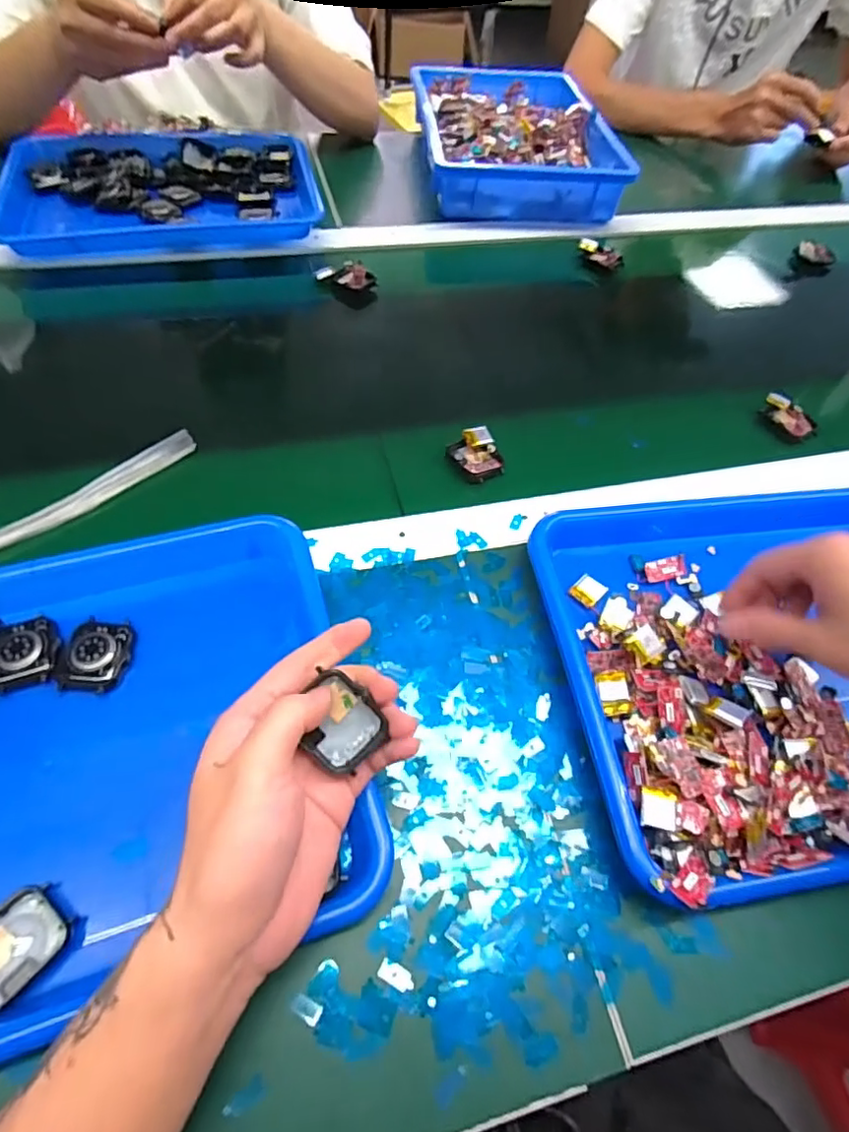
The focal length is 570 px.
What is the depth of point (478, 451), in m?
0.468
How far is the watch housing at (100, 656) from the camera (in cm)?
35.0
